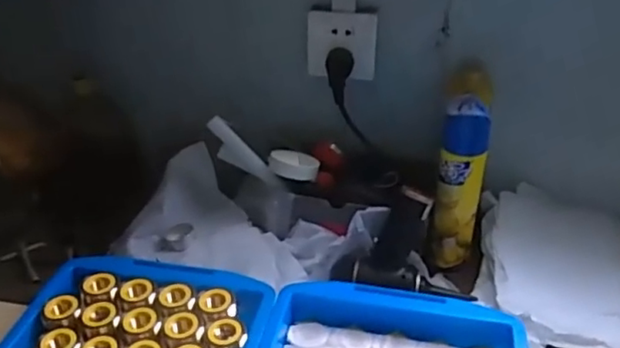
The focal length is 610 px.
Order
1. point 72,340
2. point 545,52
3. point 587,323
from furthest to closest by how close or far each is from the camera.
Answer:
point 545,52
point 587,323
point 72,340

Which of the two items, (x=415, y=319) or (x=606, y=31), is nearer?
(x=415, y=319)

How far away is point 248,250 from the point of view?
29.99 inches

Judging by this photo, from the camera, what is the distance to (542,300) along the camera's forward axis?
70.2 cm

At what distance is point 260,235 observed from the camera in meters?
0.776

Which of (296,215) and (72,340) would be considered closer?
(72,340)

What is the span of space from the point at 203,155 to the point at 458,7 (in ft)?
1.243

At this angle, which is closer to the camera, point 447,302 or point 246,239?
point 447,302

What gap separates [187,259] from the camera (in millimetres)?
766

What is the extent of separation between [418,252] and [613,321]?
0.752 ft

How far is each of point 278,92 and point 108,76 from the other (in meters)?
0.238

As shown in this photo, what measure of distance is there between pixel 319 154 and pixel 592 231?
14.81 inches

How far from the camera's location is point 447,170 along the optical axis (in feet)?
2.329

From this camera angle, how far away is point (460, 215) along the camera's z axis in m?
0.744

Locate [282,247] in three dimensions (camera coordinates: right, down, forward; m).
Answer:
(-0.035, 0.092, 0.757)

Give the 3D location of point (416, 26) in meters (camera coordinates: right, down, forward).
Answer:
(0.127, -0.176, 0.731)

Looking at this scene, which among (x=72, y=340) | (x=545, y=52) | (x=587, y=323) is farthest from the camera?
(x=545, y=52)

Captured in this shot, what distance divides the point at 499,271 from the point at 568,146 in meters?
0.213

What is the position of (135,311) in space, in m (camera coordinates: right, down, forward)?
(-0.174, 0.137, 0.603)

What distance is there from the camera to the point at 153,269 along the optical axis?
25.75 inches

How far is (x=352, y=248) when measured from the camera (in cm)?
74.6

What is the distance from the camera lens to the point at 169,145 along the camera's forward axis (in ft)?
3.072

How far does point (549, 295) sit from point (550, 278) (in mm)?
37
